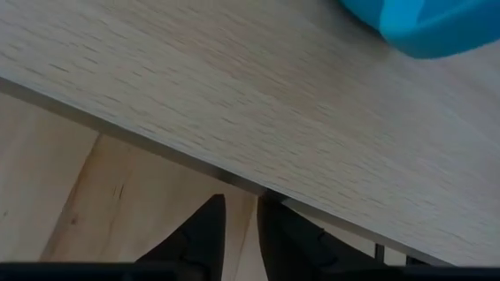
* **forward gap from the jaw tips along the gripper's axis to the plank at <11, 153>:** 0.089 m
* **the plank at <11, 153> left-right relation to gripper:** left
